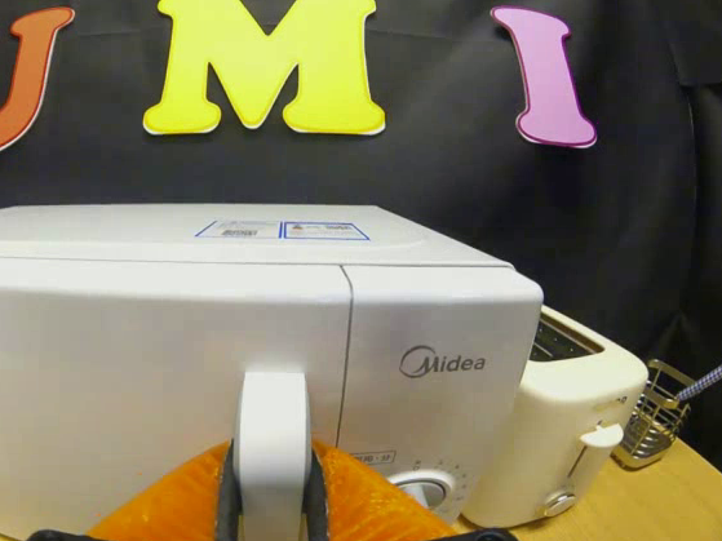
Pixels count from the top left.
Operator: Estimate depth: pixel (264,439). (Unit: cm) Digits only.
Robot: 10.5
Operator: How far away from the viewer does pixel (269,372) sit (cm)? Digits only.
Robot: 12.7
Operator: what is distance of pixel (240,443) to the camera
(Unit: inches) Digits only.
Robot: 4.0
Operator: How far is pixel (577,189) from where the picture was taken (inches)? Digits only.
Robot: 24.5
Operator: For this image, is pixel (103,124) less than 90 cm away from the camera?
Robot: Yes
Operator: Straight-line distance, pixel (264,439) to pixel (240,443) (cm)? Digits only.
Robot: 0.7
